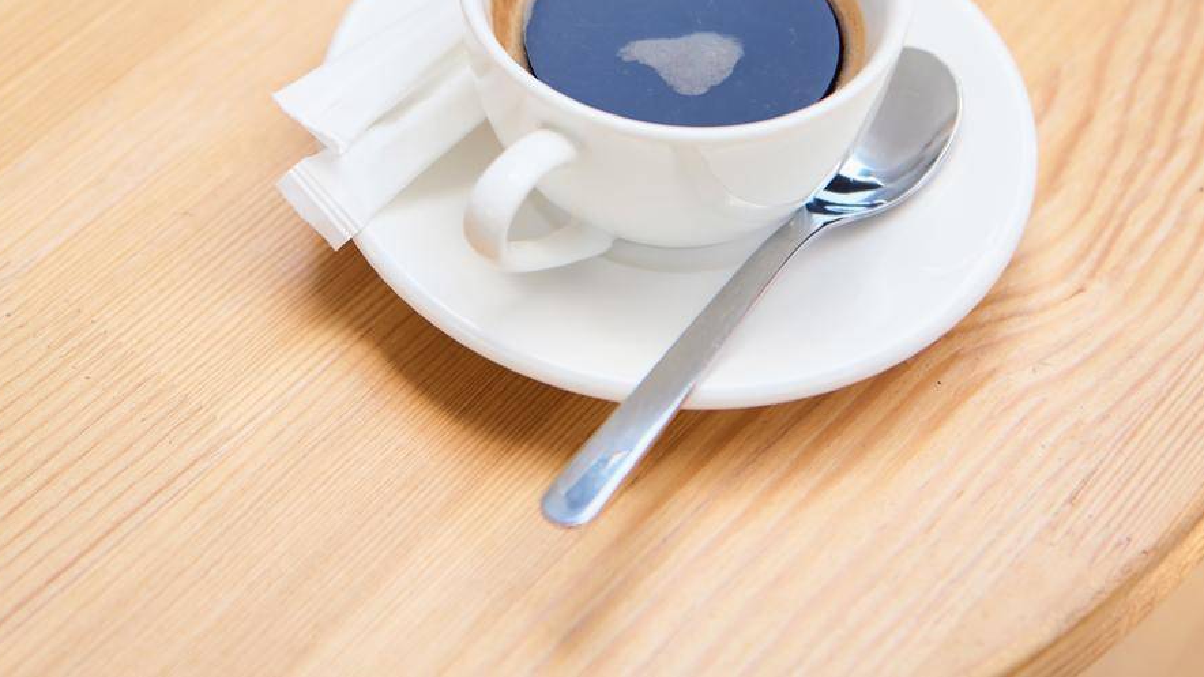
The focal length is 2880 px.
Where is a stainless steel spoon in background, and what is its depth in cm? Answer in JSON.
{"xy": [832, 205], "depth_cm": 63.2}
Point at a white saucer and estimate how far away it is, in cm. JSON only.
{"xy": [800, 313], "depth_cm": 61.8}
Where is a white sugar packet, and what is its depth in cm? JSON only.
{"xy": [384, 155], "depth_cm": 63.3}
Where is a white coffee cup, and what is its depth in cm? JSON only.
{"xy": [646, 153], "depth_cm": 59.3}
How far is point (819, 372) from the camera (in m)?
0.605
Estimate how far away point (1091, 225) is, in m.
0.651
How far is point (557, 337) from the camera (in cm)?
61.2
